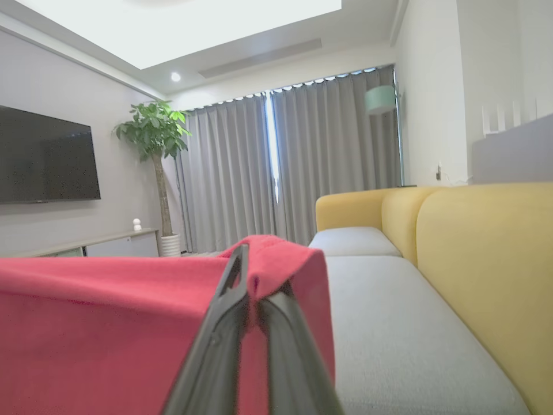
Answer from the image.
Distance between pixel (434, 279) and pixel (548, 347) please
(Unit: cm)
69.1
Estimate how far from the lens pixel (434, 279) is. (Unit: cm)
113.3
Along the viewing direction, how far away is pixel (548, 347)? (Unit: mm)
464
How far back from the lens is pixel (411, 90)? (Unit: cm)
275.6
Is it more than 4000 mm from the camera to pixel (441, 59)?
No
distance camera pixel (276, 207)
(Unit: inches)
150.2
